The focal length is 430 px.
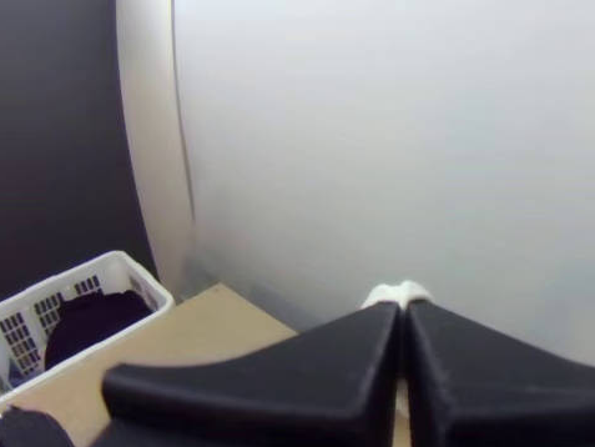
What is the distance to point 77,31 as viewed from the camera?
4.574 ft

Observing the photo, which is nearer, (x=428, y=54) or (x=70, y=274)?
(x=428, y=54)

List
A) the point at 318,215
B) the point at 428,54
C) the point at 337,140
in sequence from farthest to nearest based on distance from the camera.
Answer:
the point at 318,215 → the point at 337,140 → the point at 428,54

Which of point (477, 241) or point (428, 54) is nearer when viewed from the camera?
point (428, 54)

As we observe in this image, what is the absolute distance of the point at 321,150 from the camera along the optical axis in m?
0.788

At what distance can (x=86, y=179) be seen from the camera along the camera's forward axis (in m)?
1.635

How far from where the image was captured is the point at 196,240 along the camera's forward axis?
4.505ft

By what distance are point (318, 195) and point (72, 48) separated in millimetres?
1261

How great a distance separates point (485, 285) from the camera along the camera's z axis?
24.29 inches

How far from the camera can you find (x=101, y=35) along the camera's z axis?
57.69 inches

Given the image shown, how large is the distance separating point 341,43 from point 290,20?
0.138 m

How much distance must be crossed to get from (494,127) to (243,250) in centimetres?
77.3

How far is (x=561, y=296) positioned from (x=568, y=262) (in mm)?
57

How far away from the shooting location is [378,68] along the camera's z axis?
2.060 feet

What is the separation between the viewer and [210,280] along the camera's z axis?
1405 millimetres

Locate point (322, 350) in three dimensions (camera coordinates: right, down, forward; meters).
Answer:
(0.003, 0.019, 0.064)

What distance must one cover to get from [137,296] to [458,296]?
0.857 meters

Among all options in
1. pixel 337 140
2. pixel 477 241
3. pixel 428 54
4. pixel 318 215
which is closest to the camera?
pixel 428 54

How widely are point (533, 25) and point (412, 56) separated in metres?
0.191

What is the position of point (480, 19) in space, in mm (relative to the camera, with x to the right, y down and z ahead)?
(227, -267, 474)

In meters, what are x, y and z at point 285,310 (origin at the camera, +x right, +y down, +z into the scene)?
(-0.037, 0.221, 1.092)

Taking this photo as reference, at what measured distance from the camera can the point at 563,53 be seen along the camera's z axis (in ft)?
1.340

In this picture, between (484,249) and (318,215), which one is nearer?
(484,249)
